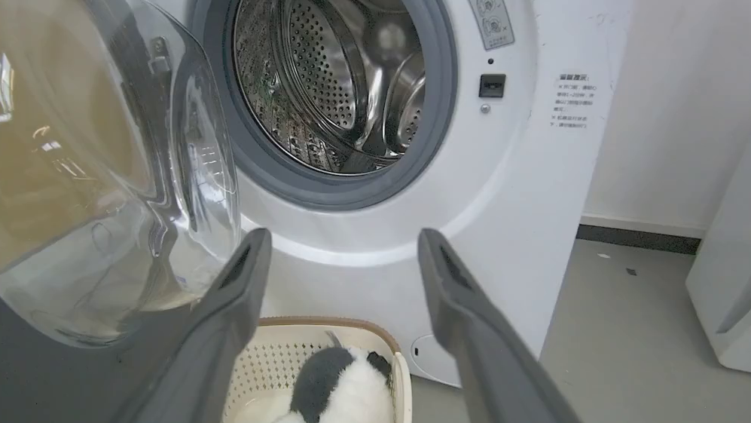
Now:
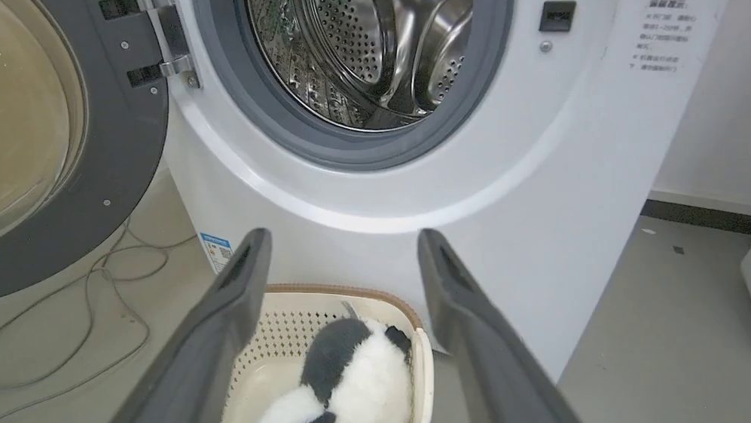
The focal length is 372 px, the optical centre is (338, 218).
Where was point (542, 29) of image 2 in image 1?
[481, 95]
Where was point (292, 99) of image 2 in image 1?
[274, 146]
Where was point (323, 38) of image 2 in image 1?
[302, 90]
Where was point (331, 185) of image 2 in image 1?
[313, 224]
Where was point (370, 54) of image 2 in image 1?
[345, 104]
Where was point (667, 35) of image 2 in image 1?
[576, 100]
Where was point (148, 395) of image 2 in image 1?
on the gripper
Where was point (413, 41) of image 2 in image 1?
[382, 93]
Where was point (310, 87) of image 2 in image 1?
[291, 134]
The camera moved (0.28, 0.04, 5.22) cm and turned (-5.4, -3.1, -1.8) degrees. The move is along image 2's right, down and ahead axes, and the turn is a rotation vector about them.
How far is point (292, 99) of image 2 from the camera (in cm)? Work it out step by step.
Match in image 1: (274, 146)
Lens distortion: small
Without the rotation = (274, 146) rotated by (5.4, 3.1, 1.8) degrees = (296, 108)
Disparity in y = 108 - 99 = 9 px, too small to triangulate
Estimated depth ~ 52.1 cm
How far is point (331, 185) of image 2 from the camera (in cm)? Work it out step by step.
Match in image 1: (313, 224)
Lens distortion: small
Without the rotation = (313, 224) rotated by (5.4, 3.1, 1.8) degrees = (334, 188)
Disparity in x = 334 - 331 = 3 px, too small to triangulate
Estimated depth ~ 47.7 cm
